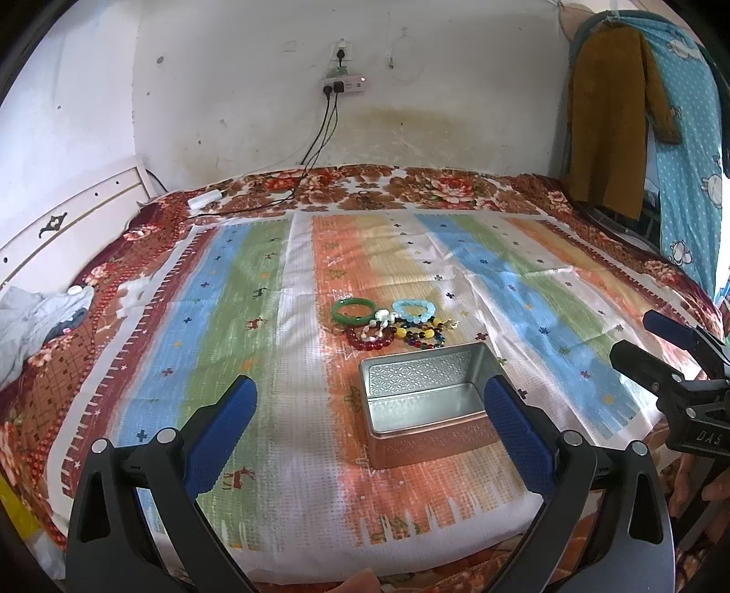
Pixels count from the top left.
1. What's the camera depth reading for the open rectangular metal tin @ (426,403), in mm? A rough figure will do.
299 millimeters.
2. What's the camera depth reading for the floral bedspread @ (410,184), in mm? A rough figure will do.
1014 millimeters.
3. What's the camera depth reading for the striped cloth @ (256,364), in mm? A rough figure will do.
336 millimeters.
4. What's the camera depth reading for the spot at pixel (567,273), in mm? A rough figure will do.
573 millimeters.
5. What's the camera depth reading for the power strip @ (349,83), in mm? A rough figure will do.
835 millimeters.
6. What's the camera depth reading for the spot at pixel (201,373), in mm? A rough figure will do.
314 millimeters.
7. How much is the distance from the open rectangular metal tin @ (426,403) to the power strip @ (349,83), in mm? A rough figure will do.
1099 millimeters.
